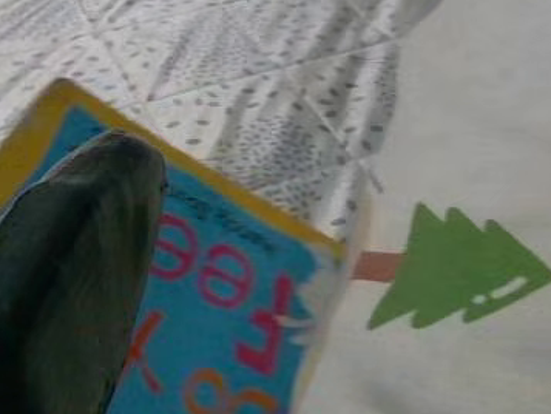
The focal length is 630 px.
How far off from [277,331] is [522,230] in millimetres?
123

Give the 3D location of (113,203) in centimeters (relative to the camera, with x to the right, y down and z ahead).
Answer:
(-2.0, -0.1, 8.0)

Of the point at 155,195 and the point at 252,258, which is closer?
the point at 155,195

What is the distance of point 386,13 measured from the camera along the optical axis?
46.5 centimetres

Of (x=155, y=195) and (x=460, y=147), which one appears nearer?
(x=155, y=195)

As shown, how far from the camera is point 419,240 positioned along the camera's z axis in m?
0.17

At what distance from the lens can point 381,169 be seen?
0.667 ft

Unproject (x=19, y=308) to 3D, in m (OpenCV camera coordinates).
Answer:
(-0.023, 0.009, 0.061)

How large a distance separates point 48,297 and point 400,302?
0.362 ft

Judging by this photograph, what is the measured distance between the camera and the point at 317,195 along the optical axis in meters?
0.33

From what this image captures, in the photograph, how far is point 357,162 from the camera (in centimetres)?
34.8

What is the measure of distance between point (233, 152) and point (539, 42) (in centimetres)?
19.6

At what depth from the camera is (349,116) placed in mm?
377

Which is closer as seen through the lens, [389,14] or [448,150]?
[448,150]

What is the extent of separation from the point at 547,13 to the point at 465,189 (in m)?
0.08

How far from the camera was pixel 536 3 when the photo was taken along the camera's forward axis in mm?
212

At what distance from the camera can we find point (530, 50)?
0.642 ft

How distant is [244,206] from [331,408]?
0.413 ft

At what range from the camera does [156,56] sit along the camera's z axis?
1.402 feet

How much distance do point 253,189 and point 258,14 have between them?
186mm

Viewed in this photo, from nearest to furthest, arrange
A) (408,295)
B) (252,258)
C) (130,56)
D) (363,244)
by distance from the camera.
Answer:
(408,295)
(363,244)
(252,258)
(130,56)

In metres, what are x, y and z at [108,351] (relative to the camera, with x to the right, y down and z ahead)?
(-0.021, 0.018, 0.084)

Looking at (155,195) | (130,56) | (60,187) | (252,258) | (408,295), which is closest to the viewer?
(60,187)
